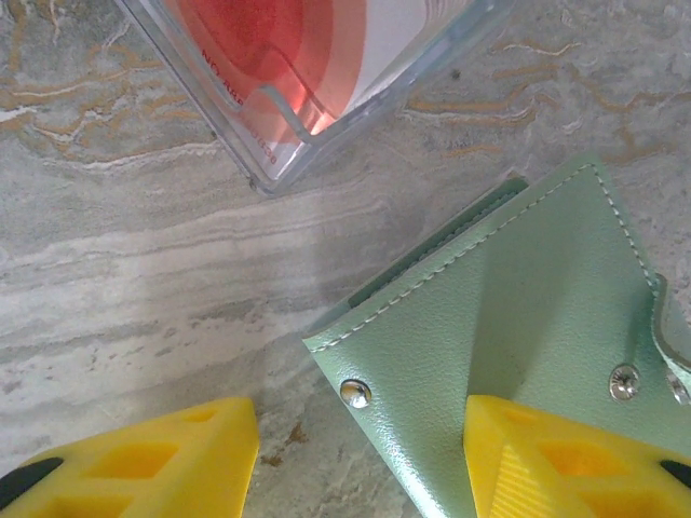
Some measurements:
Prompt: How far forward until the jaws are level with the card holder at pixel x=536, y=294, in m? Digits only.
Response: 0.014

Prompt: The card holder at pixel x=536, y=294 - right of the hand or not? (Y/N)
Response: Y

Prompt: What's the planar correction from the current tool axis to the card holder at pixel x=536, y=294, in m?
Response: 0.040 right, 0.024 up

